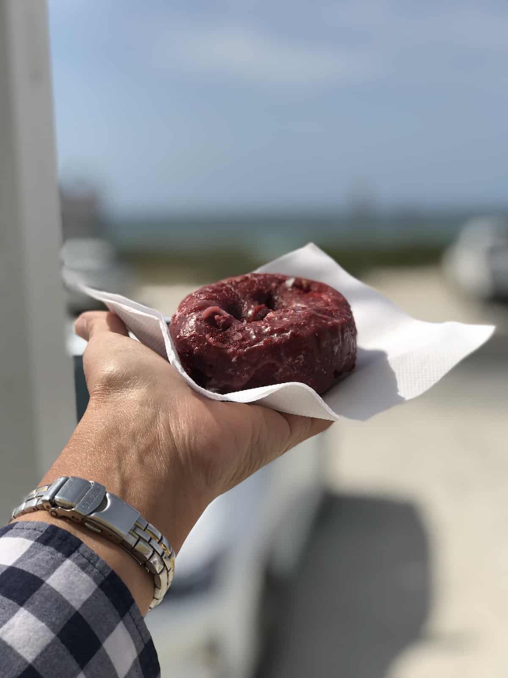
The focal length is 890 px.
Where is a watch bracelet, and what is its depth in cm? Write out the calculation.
Location: (91, 519)
Edge pixels: (41, 485), (174, 567)
Size in pixels = √((174 - 41)² + (567 - 485)²) = 156 px
Real size ≈ 5.8 cm
Depth = focal length × real size / size in pixels = 890 × 5.8 / 156 = 33.1 cm
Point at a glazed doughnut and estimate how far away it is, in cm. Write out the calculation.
Location: (264, 333)
Edge pixels: (171, 333), (355, 333)
Size in pixels = 355 - 171 = 184 px
Real size ≈ 8.4 cm
Depth = focal length × real size / size in pixels = 890 × 8.4 / 184 = 40.6 cm
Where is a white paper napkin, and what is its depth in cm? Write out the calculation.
Location: (379, 345)
Edge pixels: (74, 284), (480, 345)
Size in pixels = √((480 - 74)² + (345 - 284)²) = 411 px
Real size ≈ 19.8 cm
Depth = focal length × real size / size in pixels = 890 × 19.8 / 411 = 42.9 cm
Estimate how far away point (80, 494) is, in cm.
32.9
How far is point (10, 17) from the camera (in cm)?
57.7
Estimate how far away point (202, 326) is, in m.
0.404
